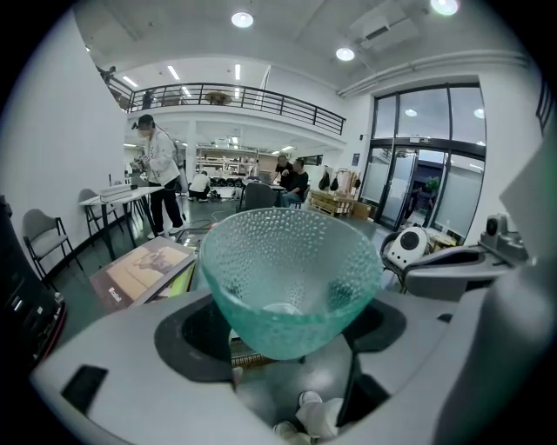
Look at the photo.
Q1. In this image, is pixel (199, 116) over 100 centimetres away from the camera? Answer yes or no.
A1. Yes

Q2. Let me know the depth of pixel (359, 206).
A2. 380 centimetres

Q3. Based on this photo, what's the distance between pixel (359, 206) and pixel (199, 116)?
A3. 546 centimetres

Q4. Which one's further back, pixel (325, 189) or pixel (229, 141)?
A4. Pixel (325, 189)

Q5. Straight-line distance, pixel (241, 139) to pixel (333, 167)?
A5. 361 centimetres

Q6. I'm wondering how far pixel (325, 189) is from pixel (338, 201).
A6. 169 centimetres

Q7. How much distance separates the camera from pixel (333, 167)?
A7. 482 centimetres

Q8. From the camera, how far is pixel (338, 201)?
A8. 346 centimetres

